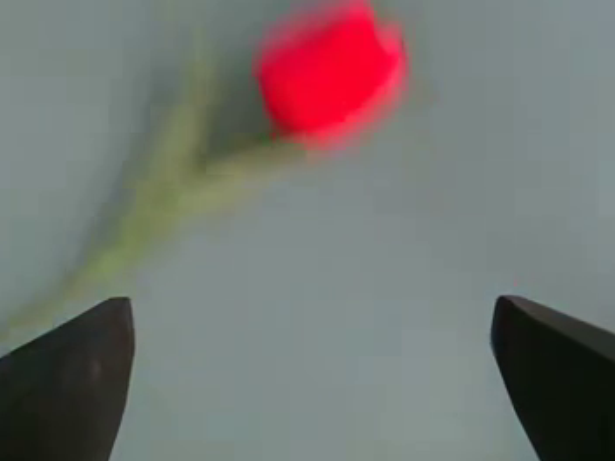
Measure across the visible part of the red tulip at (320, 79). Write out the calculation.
True size ≈ 4.4 cm
Edges: (267, 101), (402, 46)
Size in pixels = sqrt((402 - 267)^2 + (101 - 46)^2) = 146 px
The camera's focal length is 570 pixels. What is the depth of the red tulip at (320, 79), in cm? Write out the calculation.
Distance = focal length * true size / size in pixels = 570 * 4.4 / 146 = 17.2 cm
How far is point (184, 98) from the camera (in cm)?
19.3
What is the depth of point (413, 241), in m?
0.219
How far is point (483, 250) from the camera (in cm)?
22.2
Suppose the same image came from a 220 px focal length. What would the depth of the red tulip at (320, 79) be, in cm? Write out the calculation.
Distance = focal length * true size / size in pixels = 220 * 4.4 / 146 = 6.6 cm
